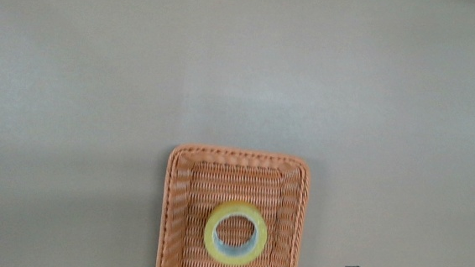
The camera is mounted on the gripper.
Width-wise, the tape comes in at 10.9 cm.
